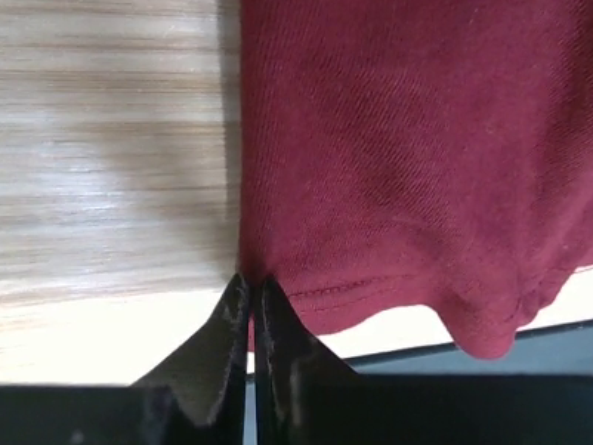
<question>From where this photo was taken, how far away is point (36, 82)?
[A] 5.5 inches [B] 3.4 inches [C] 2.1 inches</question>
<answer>[B]</answer>
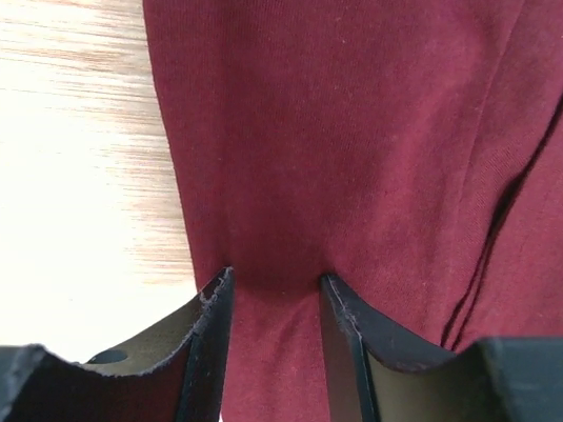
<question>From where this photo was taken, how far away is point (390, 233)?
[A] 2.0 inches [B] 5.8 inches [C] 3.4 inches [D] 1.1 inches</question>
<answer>[B]</answer>
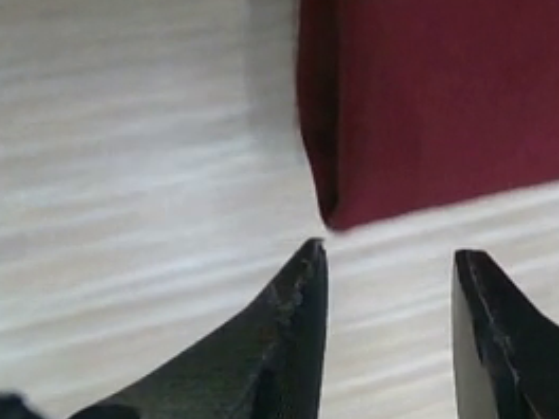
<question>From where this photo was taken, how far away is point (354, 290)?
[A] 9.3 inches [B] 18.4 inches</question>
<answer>[A]</answer>
